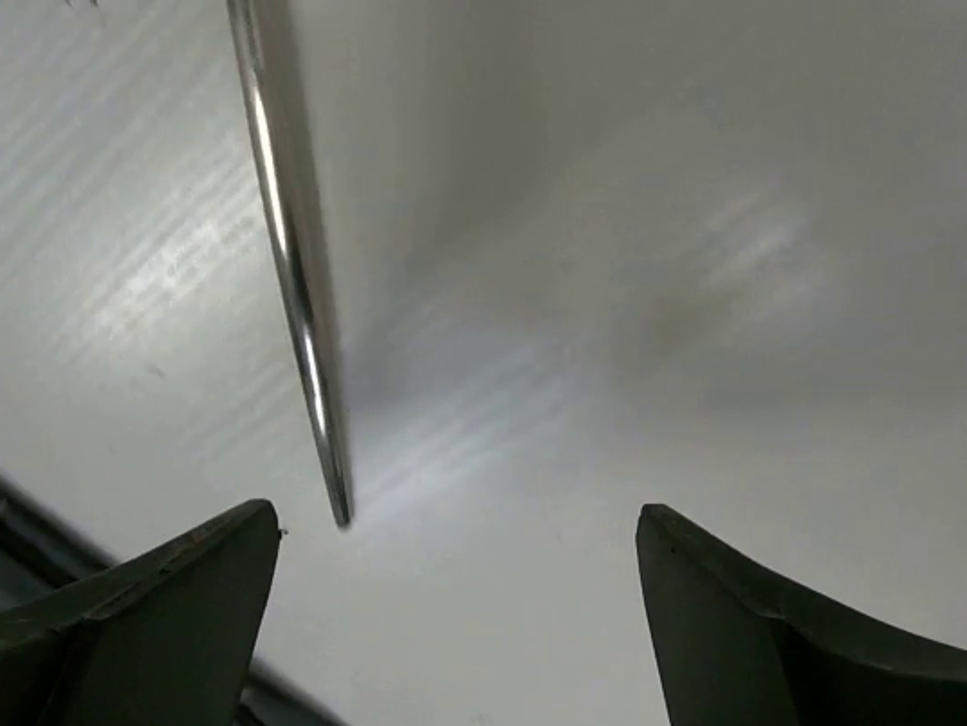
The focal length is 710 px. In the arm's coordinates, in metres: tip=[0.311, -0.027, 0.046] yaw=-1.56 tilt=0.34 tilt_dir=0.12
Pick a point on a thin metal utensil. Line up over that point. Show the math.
Thin metal utensil: at (278, 172)
Going straight down, the gripper lands at: (464, 435)
Offset right in the picture: about -0.037 m
Offset up in the picture: about 0.064 m
Picture right, in the arm's axes = (cos(yaw), sin(yaw)) = (cos(-1.56), sin(-1.56)) = (0.011, -1.000)
Picture up, in the arm's axes = (-sin(yaw), cos(yaw)) = (1.000, 0.011)
Move = offset right * picture right + offset up * picture up = -0.037 * (0.011, -1.000) + 0.064 * (1.000, 0.011) = (0.064, 0.038) m
Goal = tip + move = (0.311, -0.027) + (0.064, 0.038) = (0.375, 0.011) m
Distance to move = sqrt(0.064^2 + 0.038^2) = 0.074 m
Lined up already (within 0.02 m)? 0.074 >= 0.02, so no
